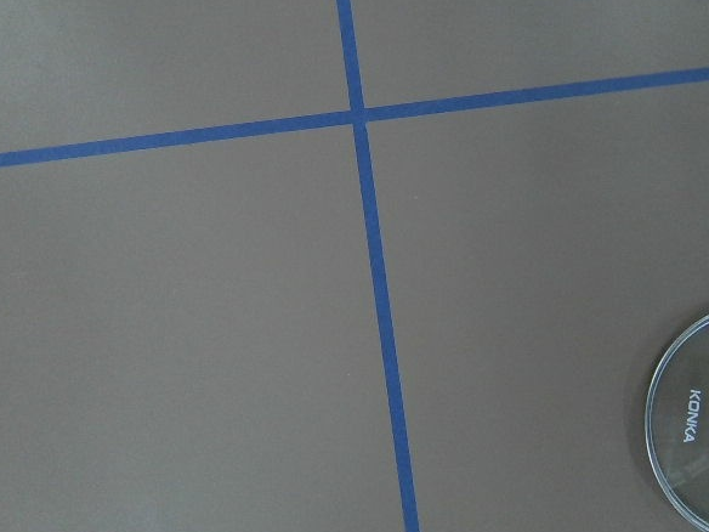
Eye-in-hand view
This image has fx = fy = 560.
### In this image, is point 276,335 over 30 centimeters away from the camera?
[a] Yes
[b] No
a

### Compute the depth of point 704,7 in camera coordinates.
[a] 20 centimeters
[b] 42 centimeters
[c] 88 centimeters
b

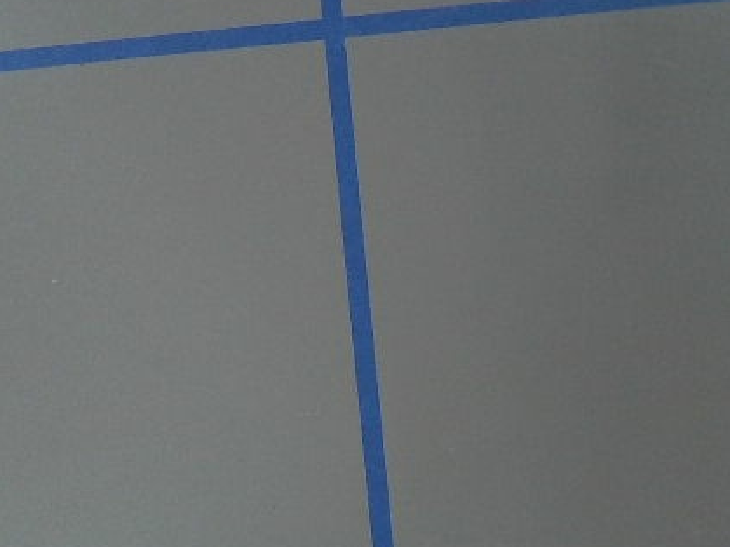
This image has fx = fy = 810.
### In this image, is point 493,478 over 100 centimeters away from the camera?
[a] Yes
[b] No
b

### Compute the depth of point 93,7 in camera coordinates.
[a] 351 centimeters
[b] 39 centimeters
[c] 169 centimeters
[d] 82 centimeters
b

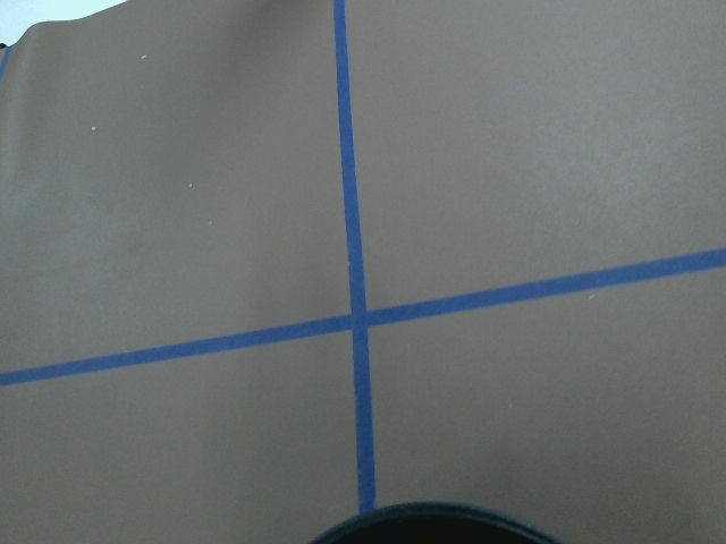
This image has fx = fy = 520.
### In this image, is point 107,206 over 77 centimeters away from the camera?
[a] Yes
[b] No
b

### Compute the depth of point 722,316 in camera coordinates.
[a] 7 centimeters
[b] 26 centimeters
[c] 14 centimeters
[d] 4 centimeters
b

